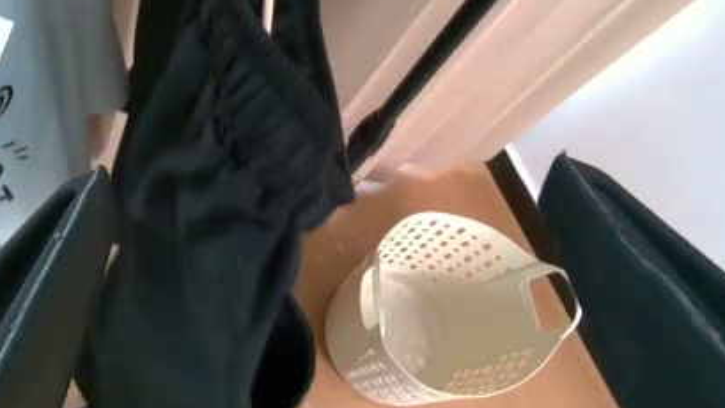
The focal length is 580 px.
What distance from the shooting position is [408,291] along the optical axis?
1469 mm

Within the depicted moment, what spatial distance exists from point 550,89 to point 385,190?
0.48 m

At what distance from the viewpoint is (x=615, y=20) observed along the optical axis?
3.882ft

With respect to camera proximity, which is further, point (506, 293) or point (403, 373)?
point (506, 293)

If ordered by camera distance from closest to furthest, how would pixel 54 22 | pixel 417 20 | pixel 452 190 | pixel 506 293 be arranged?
pixel 54 22, pixel 417 20, pixel 506 293, pixel 452 190

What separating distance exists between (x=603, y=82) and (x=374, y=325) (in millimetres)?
819

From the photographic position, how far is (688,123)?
1309 mm

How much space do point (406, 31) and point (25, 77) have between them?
55.2cm

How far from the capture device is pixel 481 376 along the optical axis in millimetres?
1287

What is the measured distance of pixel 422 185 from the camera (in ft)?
5.51

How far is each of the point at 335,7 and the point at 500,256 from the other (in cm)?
75.5

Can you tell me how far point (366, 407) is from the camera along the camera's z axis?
1338 millimetres

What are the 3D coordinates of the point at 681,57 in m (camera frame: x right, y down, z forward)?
(0.654, -0.304, 1.288)

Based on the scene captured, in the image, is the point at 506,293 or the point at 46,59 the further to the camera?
the point at 506,293

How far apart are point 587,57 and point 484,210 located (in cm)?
54.2

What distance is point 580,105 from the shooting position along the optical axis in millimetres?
1508

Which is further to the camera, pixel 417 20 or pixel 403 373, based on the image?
pixel 403 373

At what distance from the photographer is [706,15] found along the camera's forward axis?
1.23 meters

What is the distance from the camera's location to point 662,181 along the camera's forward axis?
1383mm

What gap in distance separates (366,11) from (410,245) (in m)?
0.70

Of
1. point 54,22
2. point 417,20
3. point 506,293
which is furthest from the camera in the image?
point 506,293

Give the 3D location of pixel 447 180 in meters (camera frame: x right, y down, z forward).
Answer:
(0.238, -0.070, 1.725)

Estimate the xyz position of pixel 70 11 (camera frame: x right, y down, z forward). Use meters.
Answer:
(-0.230, -0.152, 0.427)
